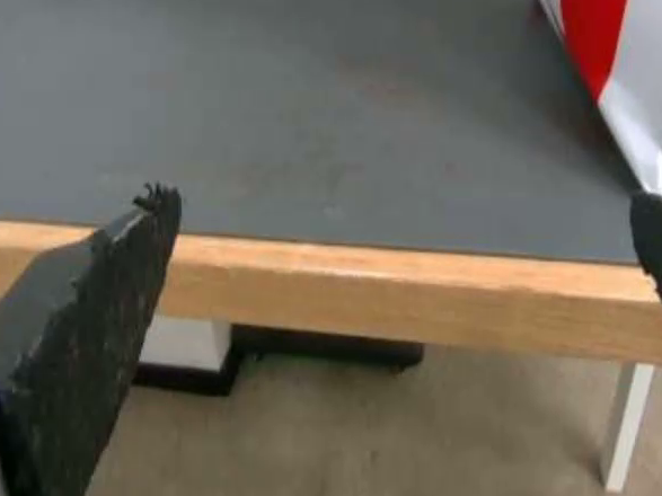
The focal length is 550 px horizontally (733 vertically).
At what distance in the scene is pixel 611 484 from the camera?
1.067 m

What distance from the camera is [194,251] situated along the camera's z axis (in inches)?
8.92

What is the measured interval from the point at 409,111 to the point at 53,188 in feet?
0.600

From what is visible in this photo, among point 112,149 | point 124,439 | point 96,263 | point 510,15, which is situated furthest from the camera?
point 124,439

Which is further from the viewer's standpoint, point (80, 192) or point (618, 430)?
point (618, 430)

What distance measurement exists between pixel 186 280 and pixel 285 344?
1.148 meters

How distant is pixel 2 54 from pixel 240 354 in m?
1.010

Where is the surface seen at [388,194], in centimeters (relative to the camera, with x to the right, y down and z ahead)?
(2.7, -1.8, 24.4)

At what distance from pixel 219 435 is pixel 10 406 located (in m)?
1.215

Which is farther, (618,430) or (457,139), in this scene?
(618,430)

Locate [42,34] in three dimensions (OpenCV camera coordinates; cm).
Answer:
(-22.5, -12.6, 44.0)

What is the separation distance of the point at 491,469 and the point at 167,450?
687mm

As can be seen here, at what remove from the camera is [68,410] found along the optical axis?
0.283 feet

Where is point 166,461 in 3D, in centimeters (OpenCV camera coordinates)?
(-34.3, 34.0, 120.9)

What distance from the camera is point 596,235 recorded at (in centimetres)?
21.2

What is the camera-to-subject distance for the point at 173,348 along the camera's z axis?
1332 mm

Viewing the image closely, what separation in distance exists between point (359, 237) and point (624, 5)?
0.414 ft

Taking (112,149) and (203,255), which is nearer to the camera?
(203,255)

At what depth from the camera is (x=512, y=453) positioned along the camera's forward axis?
114.5cm

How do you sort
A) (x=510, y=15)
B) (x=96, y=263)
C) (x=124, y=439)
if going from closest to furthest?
(x=96, y=263)
(x=510, y=15)
(x=124, y=439)

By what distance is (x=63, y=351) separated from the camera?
0.282 ft

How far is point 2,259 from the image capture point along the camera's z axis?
0.810 feet

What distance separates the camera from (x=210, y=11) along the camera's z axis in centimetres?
45.3
